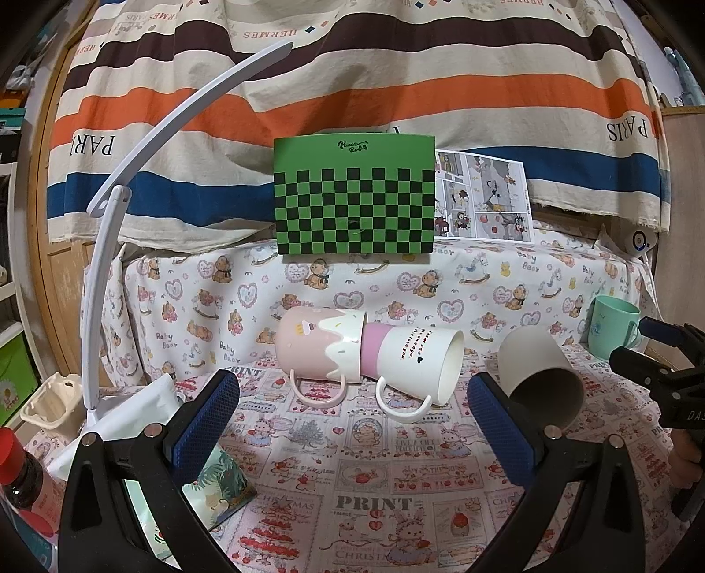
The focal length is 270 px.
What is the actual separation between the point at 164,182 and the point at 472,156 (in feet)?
1.601

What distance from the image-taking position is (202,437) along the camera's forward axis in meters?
0.070

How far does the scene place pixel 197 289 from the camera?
0.334 m

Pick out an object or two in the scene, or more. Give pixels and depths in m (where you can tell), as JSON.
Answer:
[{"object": "pink cup", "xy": [317, 348], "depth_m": 0.266}, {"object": "green checkered box", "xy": [355, 194], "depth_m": 0.269}, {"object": "white cup", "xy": [414, 362], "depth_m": 0.240}, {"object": "red-capped bottle", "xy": [18, 467]}, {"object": "small packet", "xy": [220, 489], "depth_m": 0.123}, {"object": "beige holder", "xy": [49, 401]}]

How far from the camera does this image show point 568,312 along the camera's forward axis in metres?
0.320

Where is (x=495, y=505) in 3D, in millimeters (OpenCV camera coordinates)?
(105, 154, 131)

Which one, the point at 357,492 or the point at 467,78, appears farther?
the point at 467,78

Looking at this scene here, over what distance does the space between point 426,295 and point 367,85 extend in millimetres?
305

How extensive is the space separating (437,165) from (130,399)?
1.580 feet

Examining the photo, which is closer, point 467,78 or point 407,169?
point 407,169

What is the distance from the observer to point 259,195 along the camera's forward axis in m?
0.340

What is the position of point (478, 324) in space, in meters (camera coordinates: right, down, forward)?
(0.173, 0.041, 0.338)

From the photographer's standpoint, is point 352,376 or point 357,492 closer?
point 357,492

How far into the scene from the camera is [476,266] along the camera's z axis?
30.9 cm

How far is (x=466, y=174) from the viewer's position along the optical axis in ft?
1.275

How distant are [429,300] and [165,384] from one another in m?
0.296

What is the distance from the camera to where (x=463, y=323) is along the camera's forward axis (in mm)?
340

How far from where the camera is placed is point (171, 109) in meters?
0.248
